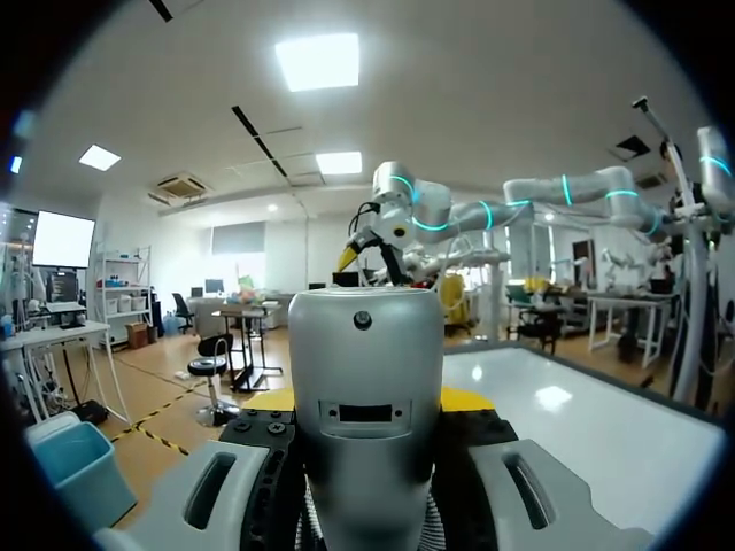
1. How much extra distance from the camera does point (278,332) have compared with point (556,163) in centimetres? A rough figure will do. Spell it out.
two hundred sixteen centimetres
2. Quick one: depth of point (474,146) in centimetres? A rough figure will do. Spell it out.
two hundred fifty-one centimetres
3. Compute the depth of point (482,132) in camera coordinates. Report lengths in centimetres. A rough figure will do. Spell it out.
two hundred seventeen centimetres
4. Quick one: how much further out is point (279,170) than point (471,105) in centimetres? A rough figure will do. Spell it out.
one hundred thirty-six centimetres
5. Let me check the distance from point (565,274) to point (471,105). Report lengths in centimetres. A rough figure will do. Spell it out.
three hundred ninety-six centimetres
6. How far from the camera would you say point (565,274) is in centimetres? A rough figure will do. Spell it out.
three hundred eighty-three centimetres
